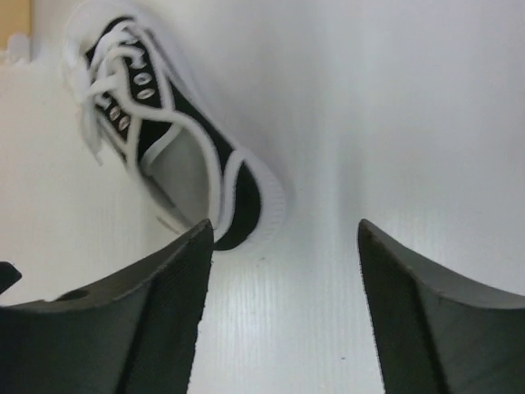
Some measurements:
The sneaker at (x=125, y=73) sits seven inches from the gripper's fingertips.
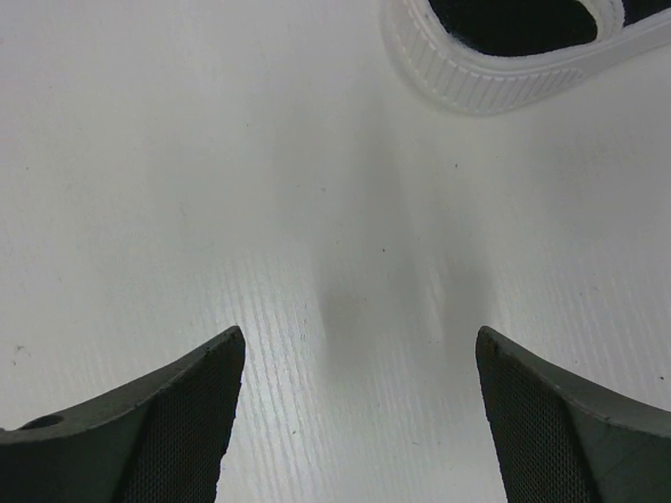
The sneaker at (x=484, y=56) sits four inches from the gripper's fingertips.
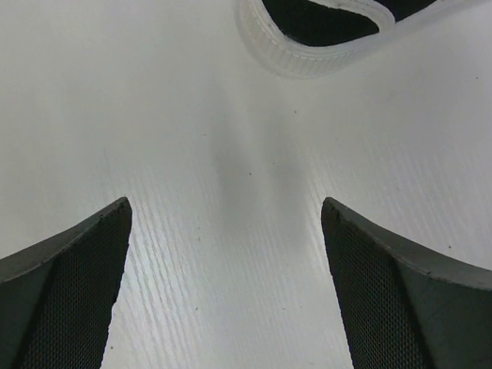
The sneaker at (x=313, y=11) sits four inches from the gripper's fingertips.
